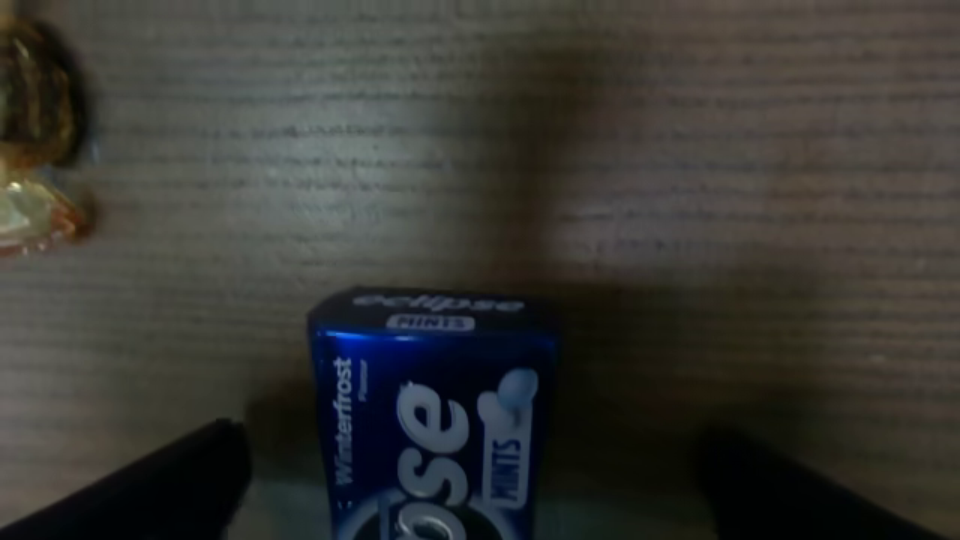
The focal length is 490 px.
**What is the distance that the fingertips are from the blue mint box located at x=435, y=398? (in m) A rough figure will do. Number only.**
0.03

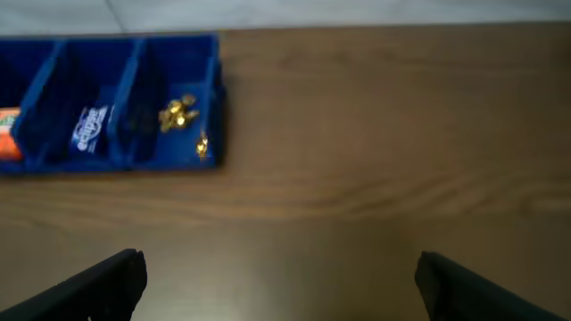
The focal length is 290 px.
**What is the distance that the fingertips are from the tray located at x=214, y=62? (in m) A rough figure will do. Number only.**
0.30

